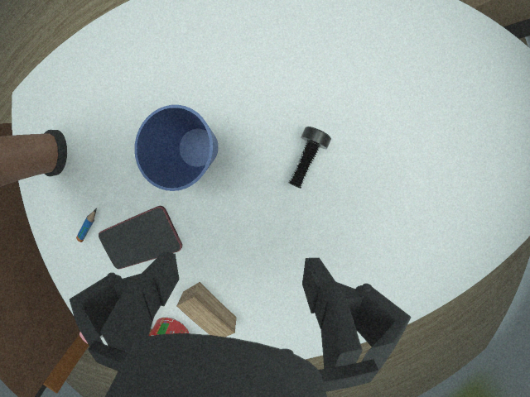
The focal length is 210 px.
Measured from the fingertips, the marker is 0.35 m away.
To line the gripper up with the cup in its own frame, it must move 0.08 m up.
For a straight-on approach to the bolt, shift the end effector 0.08 m to the right and 0.07 m up.
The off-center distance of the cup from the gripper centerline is 0.10 m to the left.
